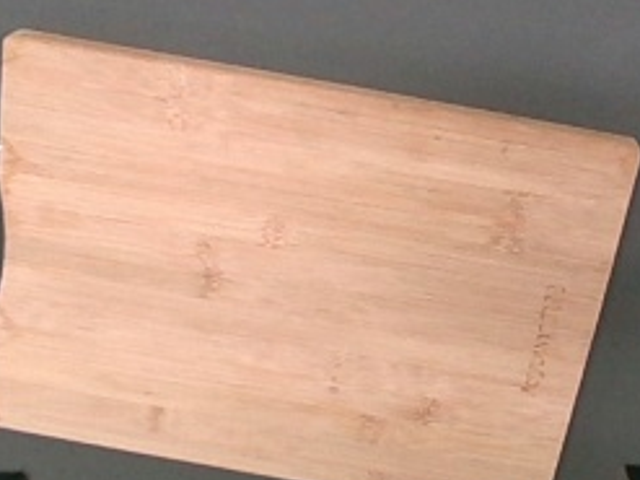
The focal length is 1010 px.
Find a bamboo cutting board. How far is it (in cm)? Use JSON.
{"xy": [307, 299], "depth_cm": 55.3}
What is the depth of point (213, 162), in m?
0.53
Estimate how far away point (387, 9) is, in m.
0.51
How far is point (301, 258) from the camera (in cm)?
54.5
